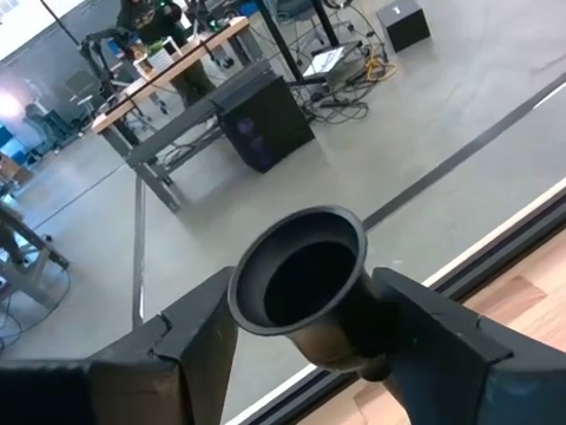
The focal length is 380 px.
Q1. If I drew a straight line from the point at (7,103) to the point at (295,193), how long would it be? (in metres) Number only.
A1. 3.97

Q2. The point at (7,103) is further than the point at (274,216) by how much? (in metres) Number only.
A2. 2.08

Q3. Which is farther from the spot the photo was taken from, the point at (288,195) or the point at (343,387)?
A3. point at (288,195)

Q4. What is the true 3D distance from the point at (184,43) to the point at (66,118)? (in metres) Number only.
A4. 2.63

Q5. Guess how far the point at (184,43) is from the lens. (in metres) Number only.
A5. 2.78

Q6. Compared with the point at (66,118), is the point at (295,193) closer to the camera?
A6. Yes

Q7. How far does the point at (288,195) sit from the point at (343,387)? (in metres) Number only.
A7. 1.98

